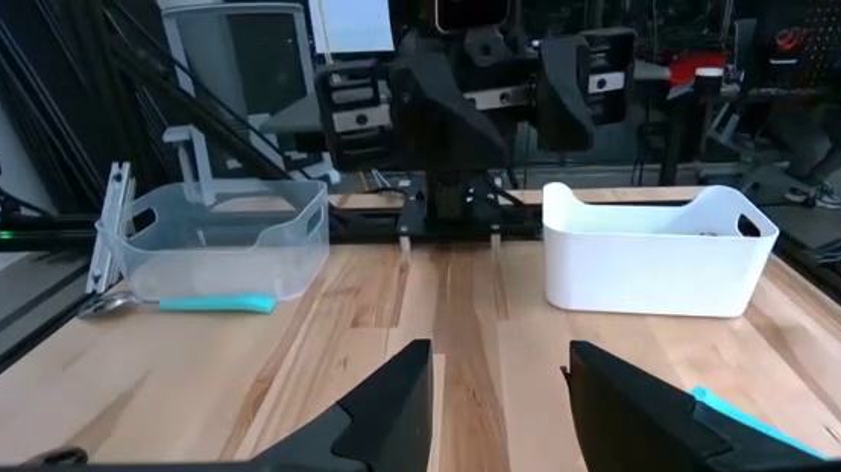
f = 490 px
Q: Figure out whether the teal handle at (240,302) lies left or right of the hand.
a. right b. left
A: b
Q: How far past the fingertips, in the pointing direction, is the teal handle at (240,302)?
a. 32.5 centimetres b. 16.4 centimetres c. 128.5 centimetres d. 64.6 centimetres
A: a
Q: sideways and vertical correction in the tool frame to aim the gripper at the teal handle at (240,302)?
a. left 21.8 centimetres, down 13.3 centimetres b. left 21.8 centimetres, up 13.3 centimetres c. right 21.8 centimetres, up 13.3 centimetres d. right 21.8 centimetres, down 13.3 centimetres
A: a
